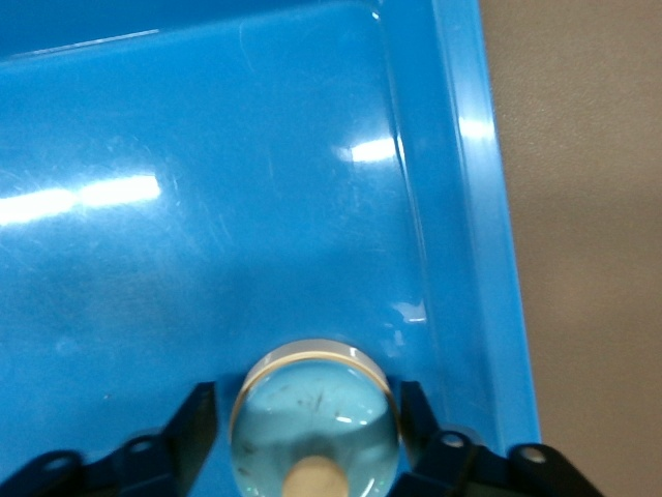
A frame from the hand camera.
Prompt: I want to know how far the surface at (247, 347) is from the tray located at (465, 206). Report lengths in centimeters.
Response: 9.8 cm

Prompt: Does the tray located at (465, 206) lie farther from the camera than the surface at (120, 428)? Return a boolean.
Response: False

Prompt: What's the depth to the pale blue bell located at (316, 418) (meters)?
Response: 0.128 m

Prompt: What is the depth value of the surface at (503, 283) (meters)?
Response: 0.129 m

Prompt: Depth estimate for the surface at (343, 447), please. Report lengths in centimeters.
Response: 12.8 cm

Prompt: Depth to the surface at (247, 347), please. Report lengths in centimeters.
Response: 16.0 cm

